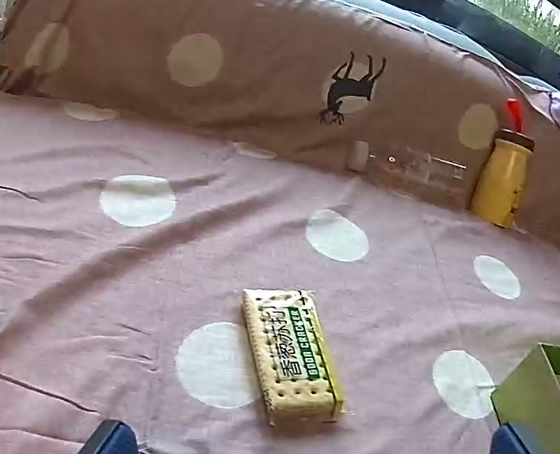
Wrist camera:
Q: Which has more distance from the camera: the spot at column 278, row 200 or the spot at column 19, row 274?
A: the spot at column 278, row 200
Q: How far away does the spot at column 380, row 260 sit from the point where this was shot? (Unit: mm) No need to be exact.
A: approximately 452 millimetres
Q: Need the closer of the spot at column 355, row 130 and the spot at column 491, row 295 to the camera.
A: the spot at column 491, row 295
Q: Of the spot at column 547, row 192 and the spot at column 48, row 81, which is a longer way from the camera?
A: the spot at column 547, row 192
Q: How far does the spot at column 48, row 81 sit from the spot at column 380, row 260? (Unit: mm) No need to be exact.
A: approximately 459 millimetres
Q: If I drew a straight line from the spot at column 491, row 295 to the spot at column 355, row 130, how long would it be? (Unit: mm) No need to be exact.
A: approximately 278 millimetres
